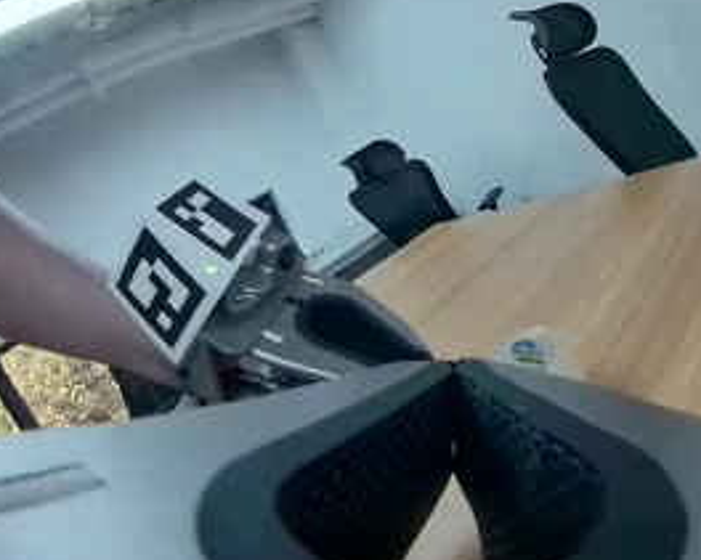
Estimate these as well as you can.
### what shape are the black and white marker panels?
square, with blocky patterns

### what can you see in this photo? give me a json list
["office chairs", "wooden table", "gripper with black textured fingers", "second gripper with black and white markers", "person's arm", "wall"]

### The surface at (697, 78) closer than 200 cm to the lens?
yes

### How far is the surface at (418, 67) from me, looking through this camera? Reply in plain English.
About 197.7 cm.

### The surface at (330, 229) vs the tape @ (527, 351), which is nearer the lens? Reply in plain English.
Should be the tape @ (527, 351).

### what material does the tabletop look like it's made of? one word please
wood

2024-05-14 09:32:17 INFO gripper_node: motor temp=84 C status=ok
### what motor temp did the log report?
the log reported a motor temp of 84 C.

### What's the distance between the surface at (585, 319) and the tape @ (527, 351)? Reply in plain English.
About 9.9 cm apart.

